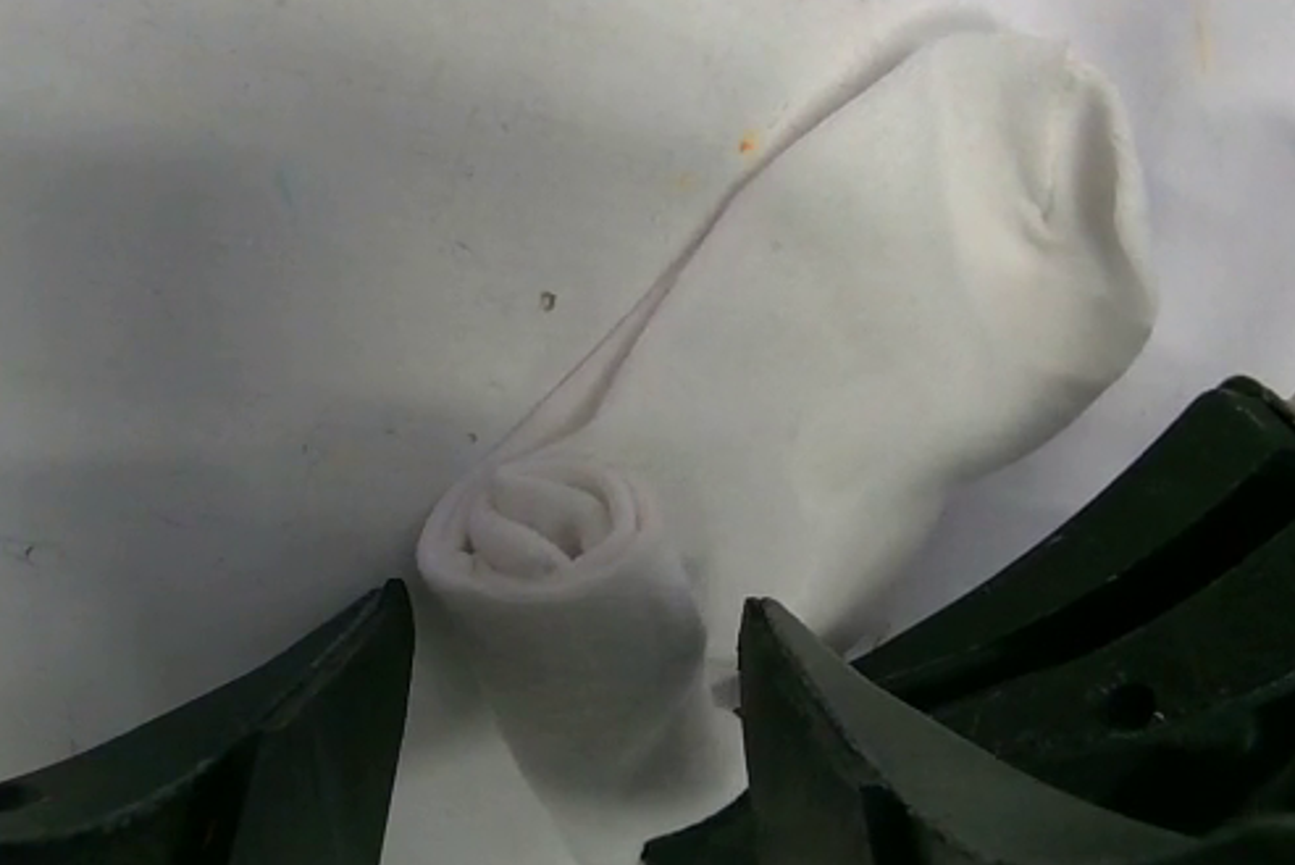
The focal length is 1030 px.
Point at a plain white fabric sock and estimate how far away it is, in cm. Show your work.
Location: (918, 295)
Opposite edges: (533, 785), (1061, 45)
Span in pixels = √((1061 − 533)² + (785 − 45)²) = 909 px
Actual span ≈ 15.9 cm
Distance from the camera = focal length × actual span / span in pixels = 1030 × 15.9 / 909 = 18.0 cm
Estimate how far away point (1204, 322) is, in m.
0.280
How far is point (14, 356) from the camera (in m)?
0.113
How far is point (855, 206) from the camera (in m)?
0.171
